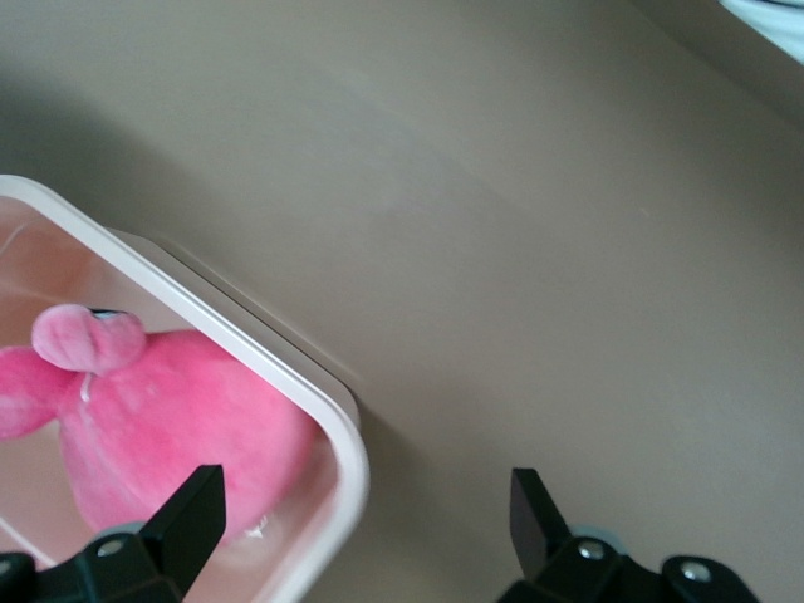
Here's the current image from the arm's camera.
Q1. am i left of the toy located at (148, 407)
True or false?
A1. False

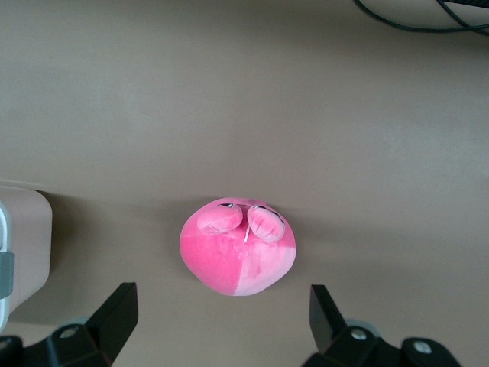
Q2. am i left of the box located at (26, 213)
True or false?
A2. False

